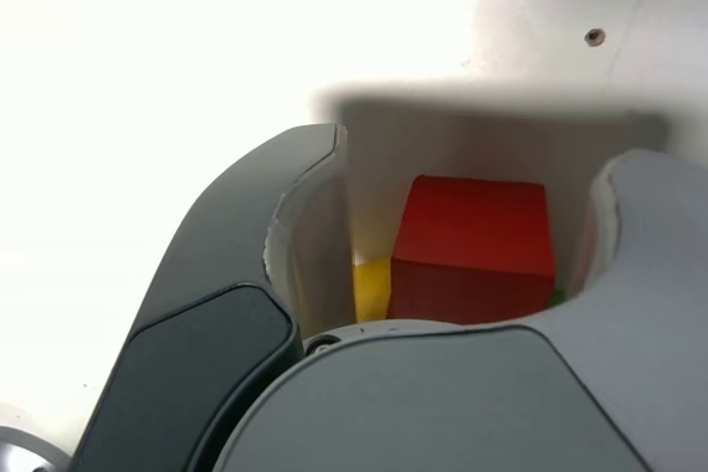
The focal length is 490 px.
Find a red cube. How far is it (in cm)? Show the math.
Position in the image: (473, 249)
Opposite edges: (395, 246), (552, 257)
Apparent size = sqrt((552 - 395)^2 + (257 - 246)^2) = 157 px
True size: about 4.0 cm
Depth = focal length * true size / apparent size = 490 * 4.0 / 157 = 12.5 cm
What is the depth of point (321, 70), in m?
0.145
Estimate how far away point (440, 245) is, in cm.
12.8
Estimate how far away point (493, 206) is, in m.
0.140
